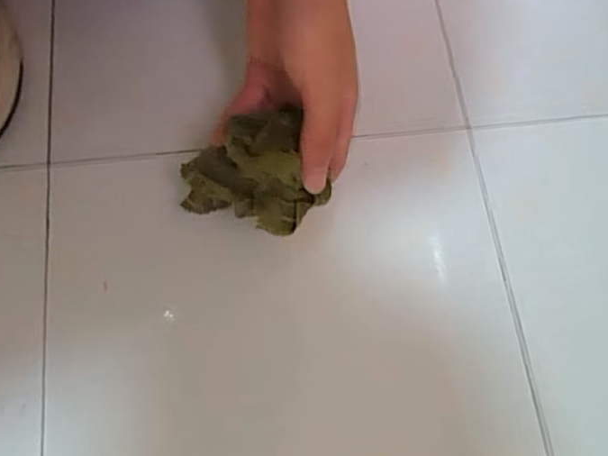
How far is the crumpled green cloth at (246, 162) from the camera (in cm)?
35.5
